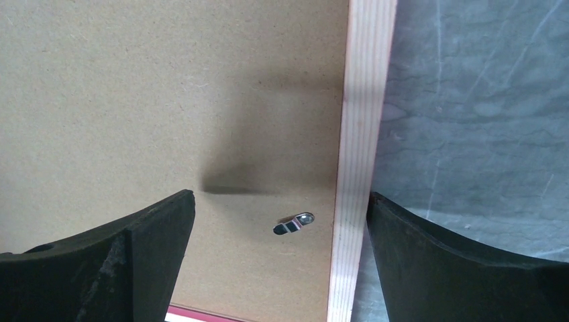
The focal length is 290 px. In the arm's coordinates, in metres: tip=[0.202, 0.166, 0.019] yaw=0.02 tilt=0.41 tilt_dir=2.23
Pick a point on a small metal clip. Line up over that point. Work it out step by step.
Small metal clip: pixel (291, 224)
Where the gripper would land: (281, 190)
Error right in the image ≈ 0.006 m
Error up in the image ≈ -0.022 m
Image right, in the arm's axes = (cos(yaw), sin(yaw)) = (cos(0.02), sin(0.02)) = (1.000, 0.020)
Image up, in the arm's axes = (-sin(yaw), cos(yaw)) = (-0.020, 1.000)
Move = error right × image right + error up × image up = 0.006 × (1.000, 0.020) + (-0.022) × (-0.020, 1.000) = (0.006, -0.022) m
New position = tip + move = (0.202, 0.166) + (0.006, -0.022) = (0.208, 0.144) m
Length of the move = √(0.006² + (-0.022)²) = 0.023 m
Lined up before moving (within 0.02 m)? 0.023 ≥ 0.02, so no
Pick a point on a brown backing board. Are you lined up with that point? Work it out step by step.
Brown backing board: pixel (168, 96)
Where the gripper would land: (281, 190)
Error right in the image ≈ -0.054 m
Error up in the image ≈ 0.047 m
Image right, in the arm's axes = (cos(yaw), sin(yaw)) = (cos(0.02), sin(0.02)) = (1.000, 0.020)
Image up, in the arm's axes = (-sin(yaw), cos(yaw)) = (-0.020, 1.000)
Move = error right × image right + error up × image up = -0.054 × (1.000, 0.020) + 0.047 × (-0.020, 1.000) = (-0.055, 0.046) m
New position = tip + move = (0.202, 0.166) + (-0.055, 0.046) = (0.147, 0.212) m
Length of the move = √((-0.055)² + 0.046²) = 0.072 m
Lined up (within 0.02 m)? 0.072 ≥ 0.02, so no
